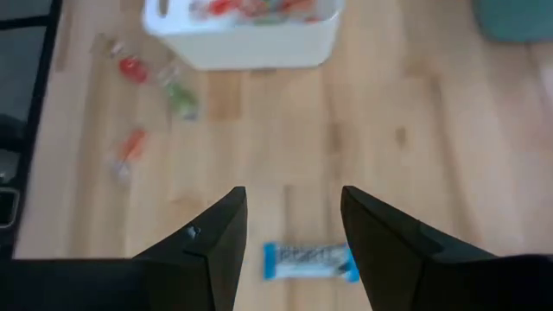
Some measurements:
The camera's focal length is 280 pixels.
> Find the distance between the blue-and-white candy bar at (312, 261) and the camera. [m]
~0.264 m
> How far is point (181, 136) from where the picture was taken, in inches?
~13.0 in
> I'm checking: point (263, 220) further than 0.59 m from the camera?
no
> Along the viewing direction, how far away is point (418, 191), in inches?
~10.8 in
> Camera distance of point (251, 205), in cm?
~29.8 cm
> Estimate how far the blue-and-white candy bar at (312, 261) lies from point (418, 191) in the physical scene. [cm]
~12.4 cm
